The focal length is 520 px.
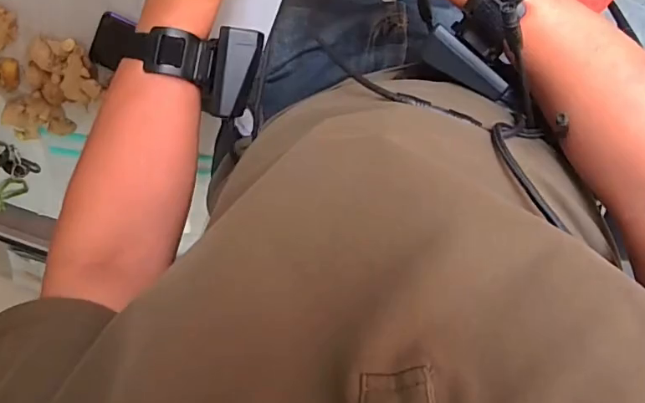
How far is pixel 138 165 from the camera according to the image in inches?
13.43

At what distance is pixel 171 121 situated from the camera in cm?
36.2

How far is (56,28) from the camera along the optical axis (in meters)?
0.483

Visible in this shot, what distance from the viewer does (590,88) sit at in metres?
0.272

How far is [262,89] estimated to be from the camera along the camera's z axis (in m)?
0.518

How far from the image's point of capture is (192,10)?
36.4 centimetres

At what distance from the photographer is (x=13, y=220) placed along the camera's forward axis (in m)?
0.820
